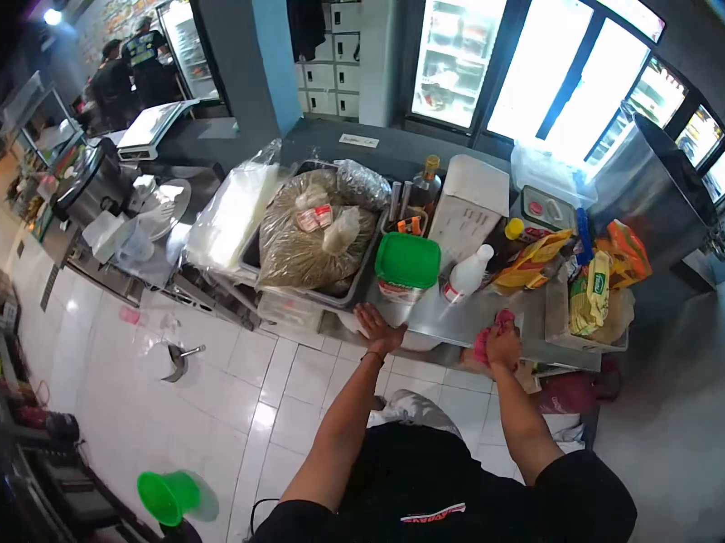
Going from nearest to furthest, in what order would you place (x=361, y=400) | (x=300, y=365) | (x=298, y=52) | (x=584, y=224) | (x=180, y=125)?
1. (x=361, y=400)
2. (x=584, y=224)
3. (x=180, y=125)
4. (x=300, y=365)
5. (x=298, y=52)

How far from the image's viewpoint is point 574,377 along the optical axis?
96.5cm

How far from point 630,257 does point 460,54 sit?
1.773 meters

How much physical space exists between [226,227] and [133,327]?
5.921 feet

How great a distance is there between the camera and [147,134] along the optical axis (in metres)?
0.821

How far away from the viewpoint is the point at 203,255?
720mm

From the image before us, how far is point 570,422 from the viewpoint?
4.062 ft

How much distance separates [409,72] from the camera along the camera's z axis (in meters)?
1.542

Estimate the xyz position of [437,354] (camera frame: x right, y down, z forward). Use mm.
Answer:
(381, 425, 1338)

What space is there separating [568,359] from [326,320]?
1174 millimetres

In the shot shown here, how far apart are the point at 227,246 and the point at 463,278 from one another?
0.615 metres

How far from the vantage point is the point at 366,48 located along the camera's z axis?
1.406 metres

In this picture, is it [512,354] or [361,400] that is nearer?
[361,400]

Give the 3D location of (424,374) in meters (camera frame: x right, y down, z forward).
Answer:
(0.332, 0.562, 1.423)

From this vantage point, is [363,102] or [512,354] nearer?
[512,354]

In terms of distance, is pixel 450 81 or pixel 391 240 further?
pixel 450 81

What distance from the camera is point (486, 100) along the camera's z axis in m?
1.559

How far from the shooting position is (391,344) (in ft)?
2.007

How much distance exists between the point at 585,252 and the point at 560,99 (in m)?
1.324

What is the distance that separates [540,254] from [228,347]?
1.667m

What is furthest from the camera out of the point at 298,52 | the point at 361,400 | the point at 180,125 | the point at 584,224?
the point at 298,52

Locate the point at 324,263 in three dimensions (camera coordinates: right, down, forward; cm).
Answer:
(-8.0, -1.8, 59.0)

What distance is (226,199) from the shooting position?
76.8cm
